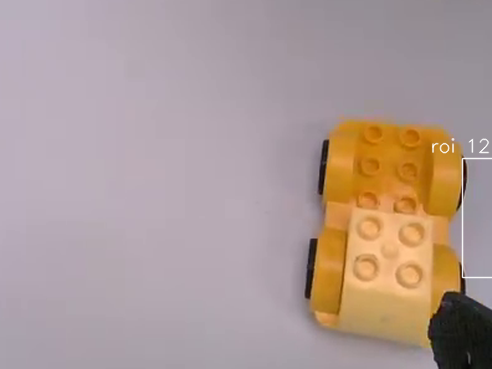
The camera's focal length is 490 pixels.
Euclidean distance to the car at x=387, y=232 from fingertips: 12cm
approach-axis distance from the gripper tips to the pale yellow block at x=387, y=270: 8cm
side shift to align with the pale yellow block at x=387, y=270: right 7cm
